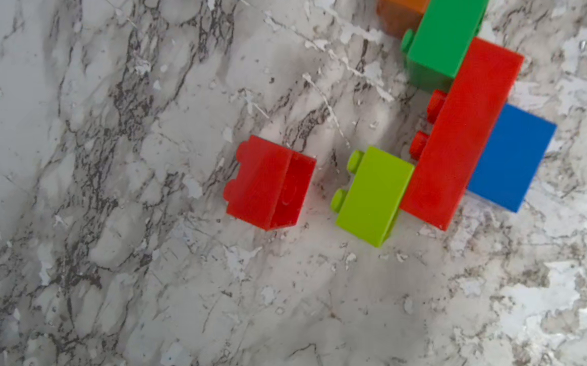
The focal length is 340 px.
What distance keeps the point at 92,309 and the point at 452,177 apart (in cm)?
19.9

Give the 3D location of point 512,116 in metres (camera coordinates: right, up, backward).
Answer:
(0.076, 0.022, -0.107)

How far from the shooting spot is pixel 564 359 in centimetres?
12.2

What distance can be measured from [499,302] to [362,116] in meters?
0.098

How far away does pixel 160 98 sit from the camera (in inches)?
7.70

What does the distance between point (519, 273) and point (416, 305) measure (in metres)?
0.046

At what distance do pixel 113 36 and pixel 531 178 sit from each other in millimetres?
213

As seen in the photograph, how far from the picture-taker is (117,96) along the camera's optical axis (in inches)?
8.06

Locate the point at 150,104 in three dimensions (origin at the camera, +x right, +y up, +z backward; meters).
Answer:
(-0.071, 0.038, -0.197)

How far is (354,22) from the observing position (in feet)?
0.519

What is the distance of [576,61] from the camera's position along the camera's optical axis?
12.3cm

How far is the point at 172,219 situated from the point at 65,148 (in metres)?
0.075

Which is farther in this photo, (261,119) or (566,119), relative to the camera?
(261,119)

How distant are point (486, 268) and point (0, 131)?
0.271 meters

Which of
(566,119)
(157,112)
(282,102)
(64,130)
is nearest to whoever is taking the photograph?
(566,119)

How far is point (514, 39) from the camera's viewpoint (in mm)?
132

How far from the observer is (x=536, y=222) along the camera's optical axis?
0.127m

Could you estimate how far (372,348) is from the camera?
0.500 ft

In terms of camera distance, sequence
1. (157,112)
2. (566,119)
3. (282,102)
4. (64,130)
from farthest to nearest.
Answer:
(64,130)
(157,112)
(282,102)
(566,119)

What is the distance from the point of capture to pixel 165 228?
19.3 cm

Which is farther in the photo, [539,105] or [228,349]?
[228,349]

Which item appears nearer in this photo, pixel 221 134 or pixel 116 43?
pixel 221 134

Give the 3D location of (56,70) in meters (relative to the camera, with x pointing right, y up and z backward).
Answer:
(-0.125, 0.057, -0.220)
